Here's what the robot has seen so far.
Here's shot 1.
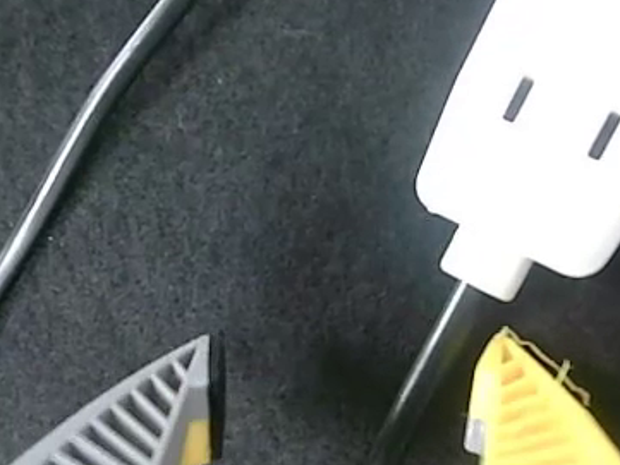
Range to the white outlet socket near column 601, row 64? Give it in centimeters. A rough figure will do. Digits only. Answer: 11
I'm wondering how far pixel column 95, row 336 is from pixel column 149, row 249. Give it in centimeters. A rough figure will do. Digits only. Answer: 2
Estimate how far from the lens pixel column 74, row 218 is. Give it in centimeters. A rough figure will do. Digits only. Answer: 15
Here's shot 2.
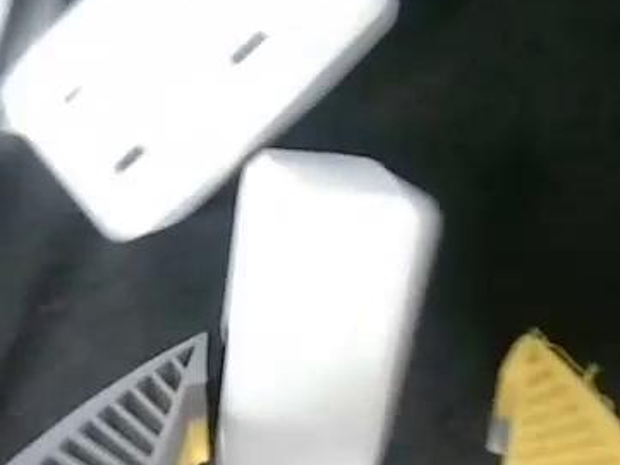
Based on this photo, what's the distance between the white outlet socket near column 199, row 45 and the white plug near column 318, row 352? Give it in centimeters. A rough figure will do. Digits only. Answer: 4
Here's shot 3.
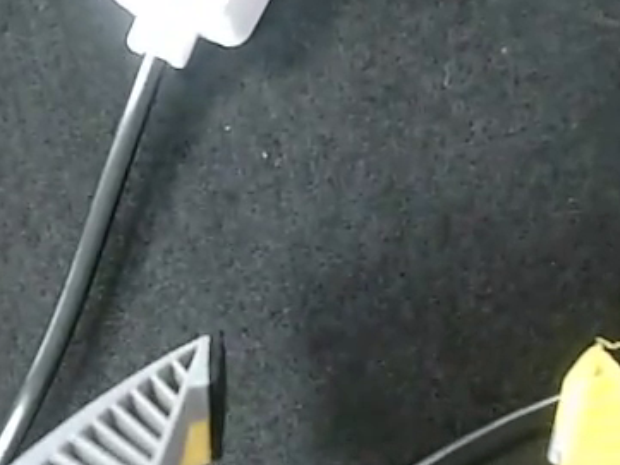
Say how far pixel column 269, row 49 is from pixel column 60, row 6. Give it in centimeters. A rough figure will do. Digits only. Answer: 5
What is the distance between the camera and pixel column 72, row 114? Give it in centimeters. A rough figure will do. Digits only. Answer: 16
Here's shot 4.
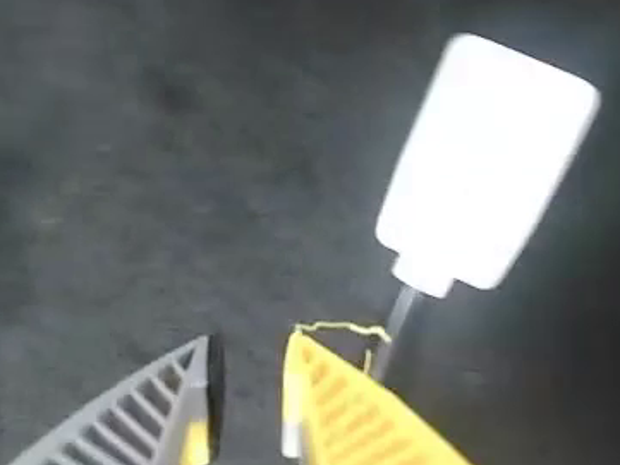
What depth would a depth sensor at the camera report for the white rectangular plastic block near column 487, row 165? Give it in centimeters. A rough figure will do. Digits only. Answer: 18
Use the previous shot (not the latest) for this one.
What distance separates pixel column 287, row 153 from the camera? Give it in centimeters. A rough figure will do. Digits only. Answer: 14
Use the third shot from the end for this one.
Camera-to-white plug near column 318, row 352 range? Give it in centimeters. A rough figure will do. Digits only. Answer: 11
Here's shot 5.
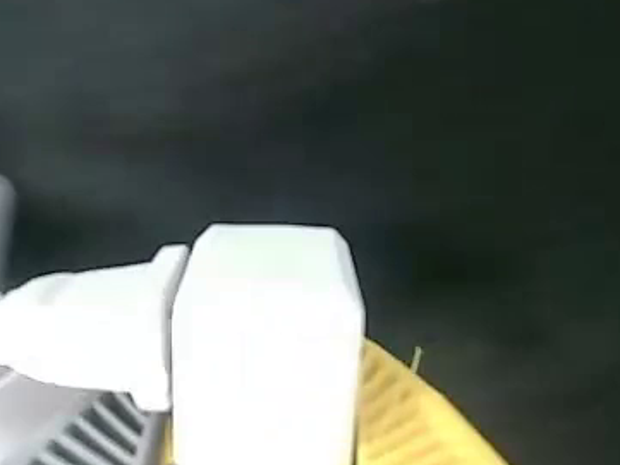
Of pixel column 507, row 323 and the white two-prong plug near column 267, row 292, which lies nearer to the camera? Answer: white two-prong plug near column 267, row 292
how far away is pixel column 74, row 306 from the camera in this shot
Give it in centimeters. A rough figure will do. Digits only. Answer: 11
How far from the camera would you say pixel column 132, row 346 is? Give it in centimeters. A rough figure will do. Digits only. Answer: 10
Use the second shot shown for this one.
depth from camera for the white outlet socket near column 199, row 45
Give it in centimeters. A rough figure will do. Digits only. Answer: 10
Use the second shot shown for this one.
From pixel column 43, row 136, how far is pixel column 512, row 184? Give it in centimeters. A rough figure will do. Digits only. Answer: 7
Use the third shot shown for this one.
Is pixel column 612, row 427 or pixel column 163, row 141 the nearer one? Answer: pixel column 612, row 427
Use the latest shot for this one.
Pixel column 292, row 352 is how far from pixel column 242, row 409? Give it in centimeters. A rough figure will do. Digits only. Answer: 1
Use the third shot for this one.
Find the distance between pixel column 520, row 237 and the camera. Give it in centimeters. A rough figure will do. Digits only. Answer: 13
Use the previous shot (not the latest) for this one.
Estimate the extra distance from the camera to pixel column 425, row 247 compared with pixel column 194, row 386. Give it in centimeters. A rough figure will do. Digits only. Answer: 8
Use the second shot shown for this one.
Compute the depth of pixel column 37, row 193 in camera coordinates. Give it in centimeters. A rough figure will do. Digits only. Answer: 13
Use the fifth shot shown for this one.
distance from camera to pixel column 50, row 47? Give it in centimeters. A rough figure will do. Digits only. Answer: 13
